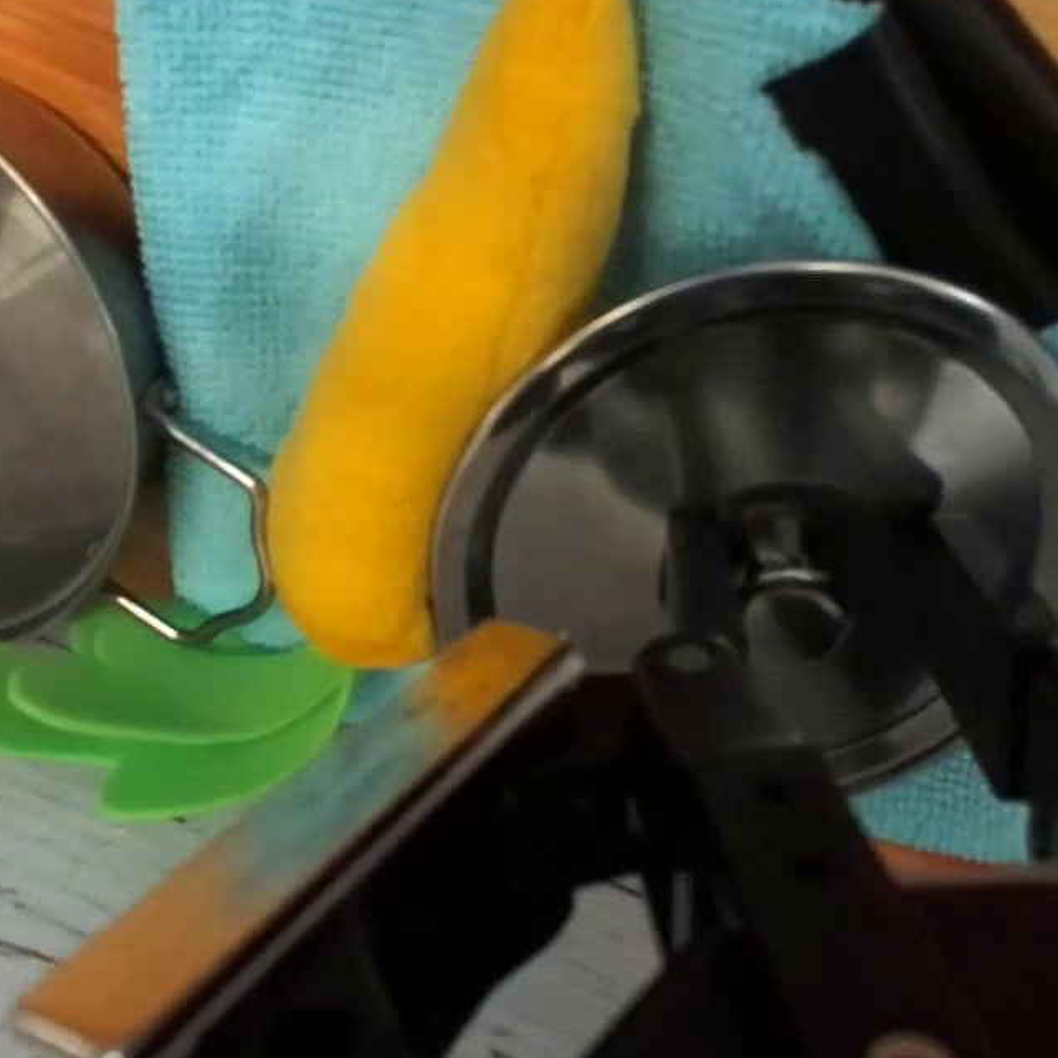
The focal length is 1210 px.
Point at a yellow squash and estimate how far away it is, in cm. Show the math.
Position in the image: (478, 280)
Edges: (375, 255), (559, 337)
Apparent size = √((559 − 375)² + (337 − 255)²) = 201 px
Actual size ≈ 2.5 cm
Depth = focal length × actual size / apparent size = 1210 × 2.5 / 201 = 15.0 cm
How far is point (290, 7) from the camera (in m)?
0.17
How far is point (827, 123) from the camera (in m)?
0.15
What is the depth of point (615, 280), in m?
0.17
